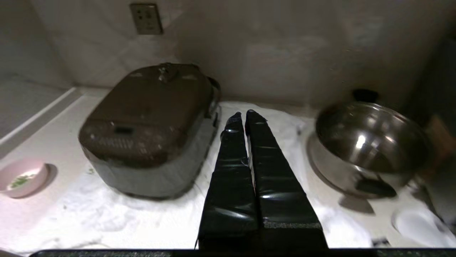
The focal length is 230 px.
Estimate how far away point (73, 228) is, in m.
0.52
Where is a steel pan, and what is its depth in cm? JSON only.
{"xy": [371, 142], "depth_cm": 61.9}
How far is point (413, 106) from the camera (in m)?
0.65
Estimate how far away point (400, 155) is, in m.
0.57
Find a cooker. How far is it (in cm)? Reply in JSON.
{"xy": [149, 129], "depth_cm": 46.3}
